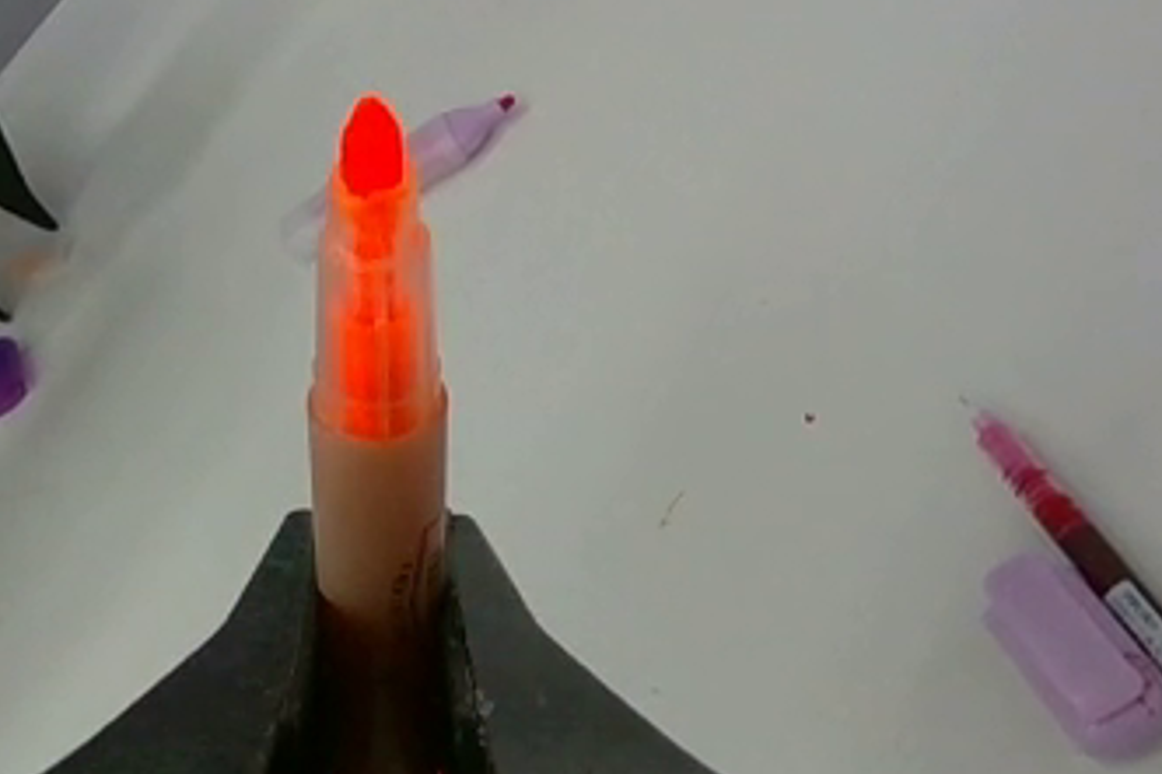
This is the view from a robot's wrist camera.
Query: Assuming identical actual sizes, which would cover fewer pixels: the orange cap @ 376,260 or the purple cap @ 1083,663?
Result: the purple cap
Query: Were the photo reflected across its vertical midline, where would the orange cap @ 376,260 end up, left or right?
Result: right
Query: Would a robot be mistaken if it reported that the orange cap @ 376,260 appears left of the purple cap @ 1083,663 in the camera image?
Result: no
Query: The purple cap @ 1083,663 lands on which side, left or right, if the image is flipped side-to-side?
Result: left
